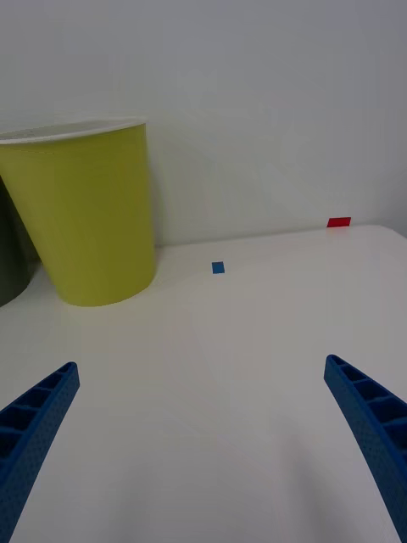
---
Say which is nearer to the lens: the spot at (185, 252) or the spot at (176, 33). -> spot at (176, 33)
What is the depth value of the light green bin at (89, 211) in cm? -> 39.9
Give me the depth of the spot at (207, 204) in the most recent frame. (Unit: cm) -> 60.2
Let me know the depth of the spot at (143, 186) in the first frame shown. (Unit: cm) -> 44.5
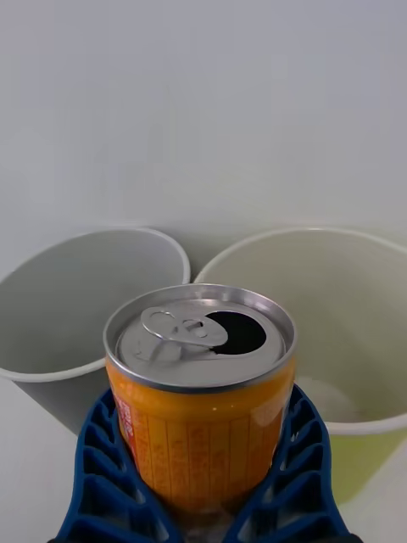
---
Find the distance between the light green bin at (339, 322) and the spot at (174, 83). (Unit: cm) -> 29.3
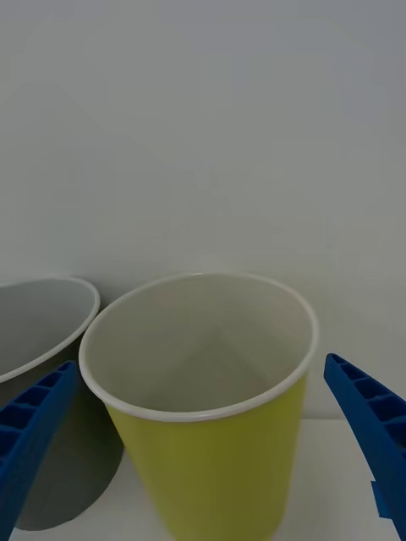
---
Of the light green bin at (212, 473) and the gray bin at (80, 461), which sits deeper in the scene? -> gray bin
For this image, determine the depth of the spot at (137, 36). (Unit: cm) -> 31.0
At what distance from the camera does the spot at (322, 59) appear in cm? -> 28.5
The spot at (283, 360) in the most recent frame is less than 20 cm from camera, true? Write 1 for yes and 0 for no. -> 0
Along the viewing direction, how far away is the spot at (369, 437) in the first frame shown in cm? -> 10.2
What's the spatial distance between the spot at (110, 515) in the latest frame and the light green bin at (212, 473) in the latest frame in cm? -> 20.8
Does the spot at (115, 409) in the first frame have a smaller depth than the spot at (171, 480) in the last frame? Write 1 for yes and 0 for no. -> 0
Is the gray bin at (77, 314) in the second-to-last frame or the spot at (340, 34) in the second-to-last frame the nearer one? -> spot at (340, 34) in the second-to-last frame
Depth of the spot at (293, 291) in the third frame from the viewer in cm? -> 33.0
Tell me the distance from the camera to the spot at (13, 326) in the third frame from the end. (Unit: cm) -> 44.8
